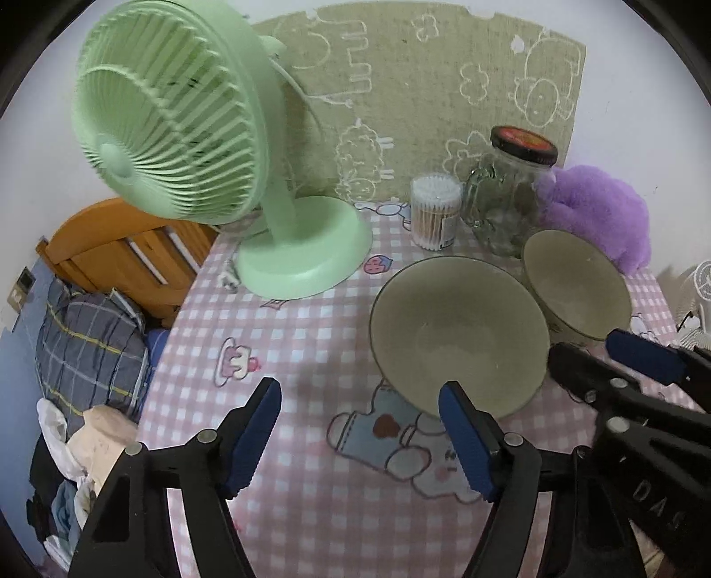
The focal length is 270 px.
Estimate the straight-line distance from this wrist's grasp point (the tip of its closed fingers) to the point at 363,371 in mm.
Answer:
103

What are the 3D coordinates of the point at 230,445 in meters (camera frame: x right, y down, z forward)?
(-0.040, 0.042, 0.071)

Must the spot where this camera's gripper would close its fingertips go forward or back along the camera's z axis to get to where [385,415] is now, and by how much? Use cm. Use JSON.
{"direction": "forward", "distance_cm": 7.8}

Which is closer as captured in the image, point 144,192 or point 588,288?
point 144,192

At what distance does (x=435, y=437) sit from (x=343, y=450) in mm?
74

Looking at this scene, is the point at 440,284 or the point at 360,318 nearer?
the point at 440,284

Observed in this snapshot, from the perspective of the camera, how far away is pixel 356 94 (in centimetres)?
24.4

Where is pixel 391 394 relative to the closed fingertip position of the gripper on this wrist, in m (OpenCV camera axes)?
(0.028, 0.034, 0.088)

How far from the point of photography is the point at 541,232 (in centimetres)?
21.2

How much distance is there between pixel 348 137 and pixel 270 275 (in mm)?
198

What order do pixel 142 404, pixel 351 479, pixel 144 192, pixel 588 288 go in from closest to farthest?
pixel 144 192 < pixel 351 479 < pixel 588 288 < pixel 142 404

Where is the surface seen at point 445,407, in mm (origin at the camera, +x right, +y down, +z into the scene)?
(37, 41, 107)

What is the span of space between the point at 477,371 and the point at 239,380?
0.689 ft

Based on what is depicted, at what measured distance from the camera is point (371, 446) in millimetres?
196

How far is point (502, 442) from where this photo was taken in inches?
2.81

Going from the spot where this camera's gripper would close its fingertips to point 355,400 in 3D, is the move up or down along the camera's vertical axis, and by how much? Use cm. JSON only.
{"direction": "down", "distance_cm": 4.0}

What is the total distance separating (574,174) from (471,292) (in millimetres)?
255

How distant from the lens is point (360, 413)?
212mm

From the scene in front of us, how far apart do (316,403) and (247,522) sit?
0.417 feet

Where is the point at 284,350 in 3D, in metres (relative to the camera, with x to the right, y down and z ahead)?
(-0.071, 0.038, 0.252)

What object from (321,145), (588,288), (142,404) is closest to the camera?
(588,288)

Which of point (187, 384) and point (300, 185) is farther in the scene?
point (300, 185)

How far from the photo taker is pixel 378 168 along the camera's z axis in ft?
1.08

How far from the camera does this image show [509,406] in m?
0.14

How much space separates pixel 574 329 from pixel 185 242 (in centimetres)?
55.9

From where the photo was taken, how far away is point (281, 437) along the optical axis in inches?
8.10

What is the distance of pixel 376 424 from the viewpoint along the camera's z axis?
20.6 cm
